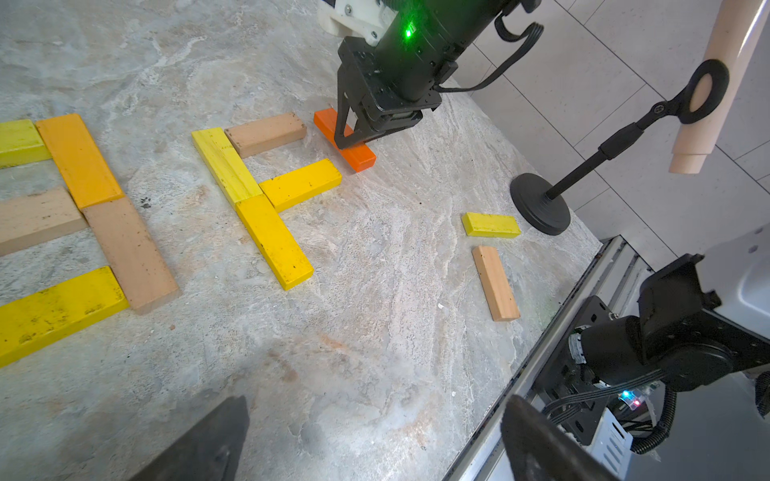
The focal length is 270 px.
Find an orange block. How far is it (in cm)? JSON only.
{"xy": [359, 156], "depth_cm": 32.6}
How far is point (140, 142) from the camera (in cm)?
25.9
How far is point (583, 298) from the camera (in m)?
0.388
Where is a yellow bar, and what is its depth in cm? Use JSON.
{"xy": [228, 169], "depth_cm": 26.4}
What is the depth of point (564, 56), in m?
0.496
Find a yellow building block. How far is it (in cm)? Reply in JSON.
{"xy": [292, 187], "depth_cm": 28.1}
